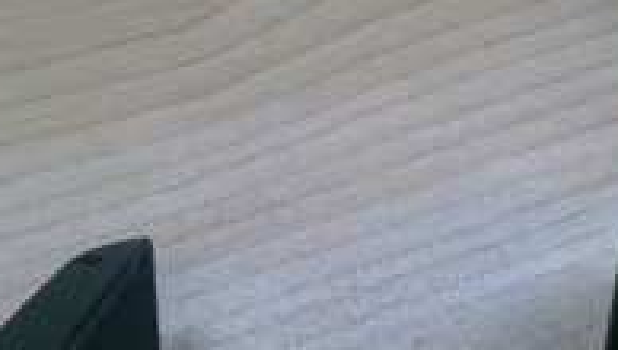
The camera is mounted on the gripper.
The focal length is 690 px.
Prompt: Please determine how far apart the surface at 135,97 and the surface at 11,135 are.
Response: I get 0.025 meters.

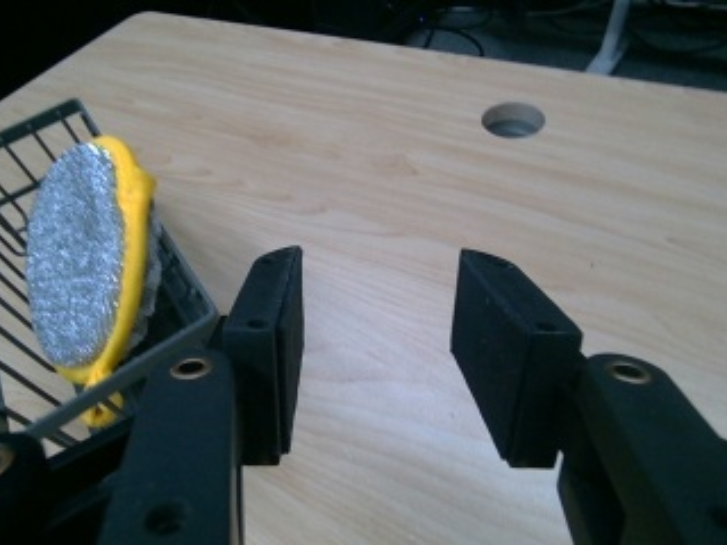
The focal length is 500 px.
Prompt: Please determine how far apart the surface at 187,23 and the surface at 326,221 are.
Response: I get 0.429 meters.

